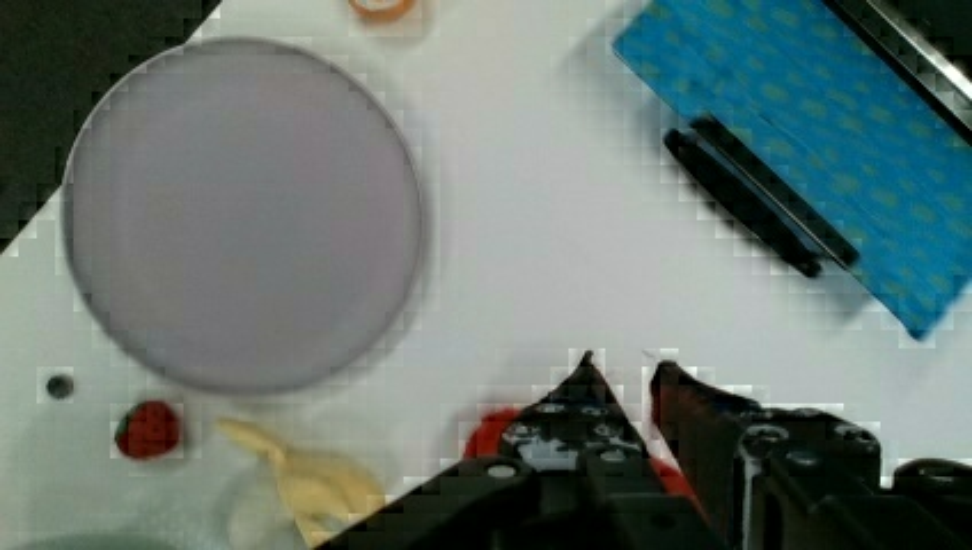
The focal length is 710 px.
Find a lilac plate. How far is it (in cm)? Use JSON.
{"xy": [241, 211], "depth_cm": 48.1}
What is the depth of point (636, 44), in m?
0.492
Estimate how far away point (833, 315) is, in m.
0.505
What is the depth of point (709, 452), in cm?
14.1
